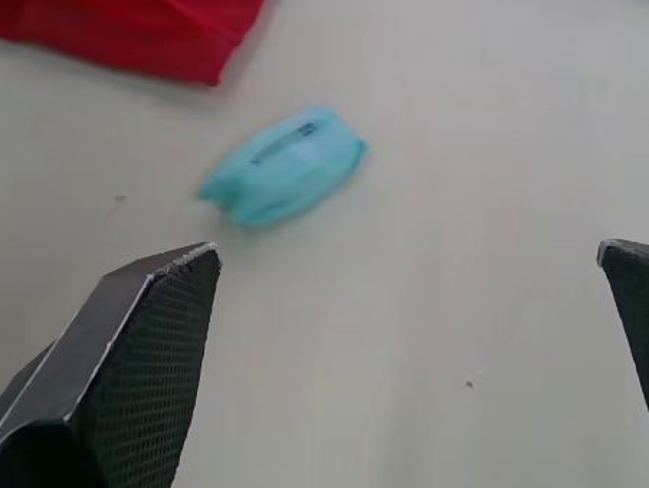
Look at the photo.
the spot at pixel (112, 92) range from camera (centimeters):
34.4
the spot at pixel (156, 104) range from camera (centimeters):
34.2
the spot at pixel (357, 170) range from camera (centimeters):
32.6
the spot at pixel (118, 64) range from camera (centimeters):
35.5
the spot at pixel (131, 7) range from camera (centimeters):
36.7
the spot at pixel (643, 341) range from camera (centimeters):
8.6
